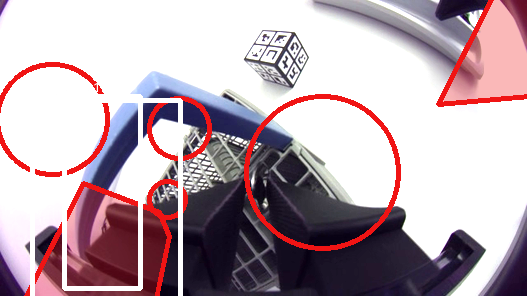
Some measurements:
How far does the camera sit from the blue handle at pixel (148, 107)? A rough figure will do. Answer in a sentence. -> From the lens, the blue handle at pixel (148, 107) is about 5 centimetres away.
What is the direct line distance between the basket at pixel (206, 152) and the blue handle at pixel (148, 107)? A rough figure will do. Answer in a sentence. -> From the basket at pixel (206, 152) to the blue handle at pixel (148, 107) it is 10 centimetres.
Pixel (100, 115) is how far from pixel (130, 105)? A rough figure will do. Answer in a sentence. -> The direct distance between pixel (130, 105) and pixel (100, 115) works out to 57 centimetres.
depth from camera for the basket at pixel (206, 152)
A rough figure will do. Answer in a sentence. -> The camera's distance to the basket at pixel (206, 152) comes out to 15 centimetres.
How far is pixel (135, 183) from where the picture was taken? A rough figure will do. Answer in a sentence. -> Pixel (135, 183) sits 46 centimetres from the camera.
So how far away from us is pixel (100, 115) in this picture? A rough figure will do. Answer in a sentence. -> Seen from the camera, pixel (100, 115) lies at a depth of 43 centimetres.
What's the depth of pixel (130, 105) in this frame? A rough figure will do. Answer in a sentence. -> In this image, the depth of pixel (130, 105) is roughly 5 centimetres.
